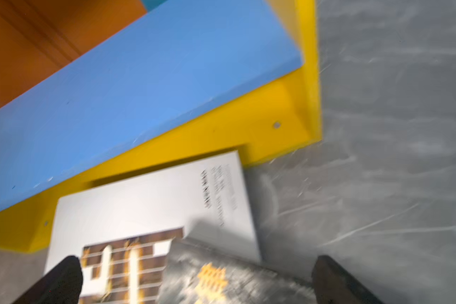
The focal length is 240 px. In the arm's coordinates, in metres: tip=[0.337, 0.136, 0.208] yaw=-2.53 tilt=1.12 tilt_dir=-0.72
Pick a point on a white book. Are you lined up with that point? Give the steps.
White book: at (117, 223)
Going straight down, the gripper lands at: (272, 286)
Gap right in the picture ~ -0.178 m
Gap up in the picture ~ 0.071 m
Picture right, in the arm's axes = (cos(yaw), sin(yaw)) = (cos(-2.53), sin(-2.53)) = (-0.819, -0.574)
Picture up, in the arm's axes = (-sin(yaw), cos(yaw)) = (0.574, -0.819)
Move = gap right * picture right + gap up * picture up = -0.178 * (-0.819, -0.574) + 0.071 * (0.574, -0.819) = (0.187, 0.044) m
Target = tip + move = (0.337, 0.136) + (0.187, 0.044) = (0.524, 0.180) m
Distance to move = sqrt(0.187**2 + 0.044**2) = 0.192 m
Lined up (within 0.02 m)? 0.192 >= 0.02, so no
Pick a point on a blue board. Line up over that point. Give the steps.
Blue board: at (212, 45)
Going straight down, the gripper lands at: (272, 286)
Gap right in the picture ~ -0.003 m
Gap up in the picture ~ 0.195 m
Picture right, in the arm's axes = (cos(yaw), sin(yaw)) = (cos(-2.53), sin(-2.53)) = (-0.819, -0.574)
Picture up, in the arm's axes = (-sin(yaw), cos(yaw)) = (0.574, -0.819)
Move = gap right * picture right + gap up * picture up = -0.003 * (-0.819, -0.574) + 0.195 * (0.574, -0.819) = (0.114, -0.158) m
Target = tip + move = (0.337, 0.136) + (0.114, -0.158) = (0.451, -0.022) m
Distance to move = sqrt(0.114**2 + (-0.158)**2) = 0.195 m
Already lined up (within 0.02 m)? 0.195 >= 0.02, so no
